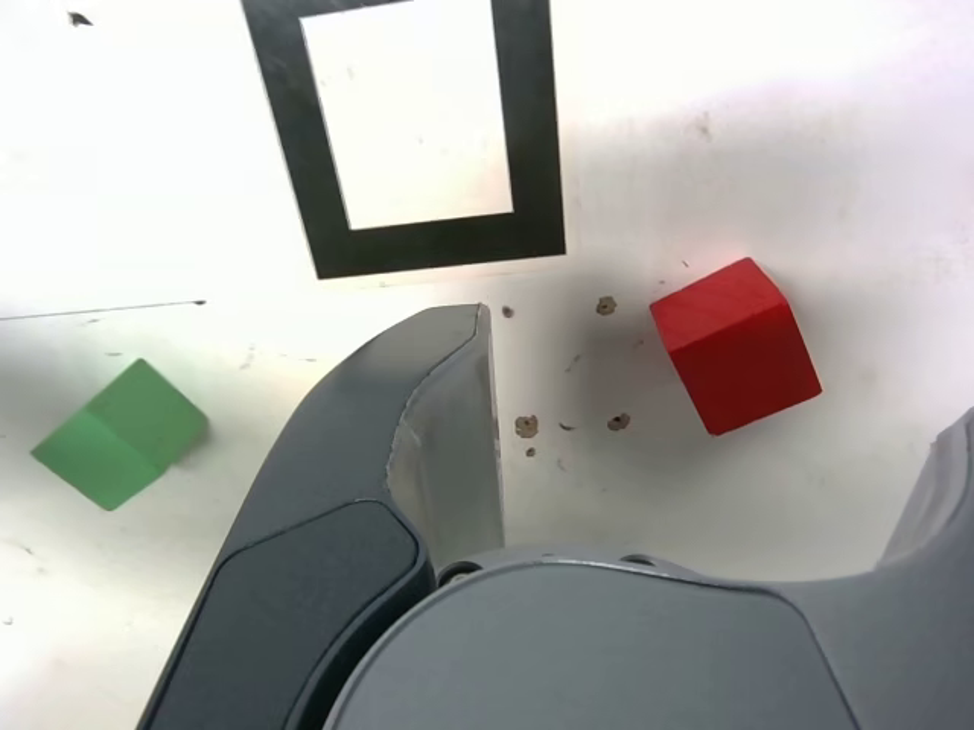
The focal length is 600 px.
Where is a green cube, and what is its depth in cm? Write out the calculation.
Location: (120, 432)
Endpoints: (89, 401), (156, 478)
Span in the image = sqrt((156 - 89)**2 + (478 - 401)**2) = 102 px
Actual span ~ 3.9 cm
Distance from the camera = focal length * actual span / span in the image = 600 * 3.9 / 102 = 22.9 cm
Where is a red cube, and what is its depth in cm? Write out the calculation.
Location: (734, 365)
Endpoints: (703, 279), (770, 414)
Span in the image = sqrt((770 - 703)**2 + (414 - 279)**2) = 151 px
Actual span ~ 5.3 cm
Distance from the camera = focal length * actual span / span in the image = 600 * 5.3 / 151 = 21.1 cm
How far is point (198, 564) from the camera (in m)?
0.325
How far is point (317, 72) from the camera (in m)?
0.197
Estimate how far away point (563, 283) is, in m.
0.229
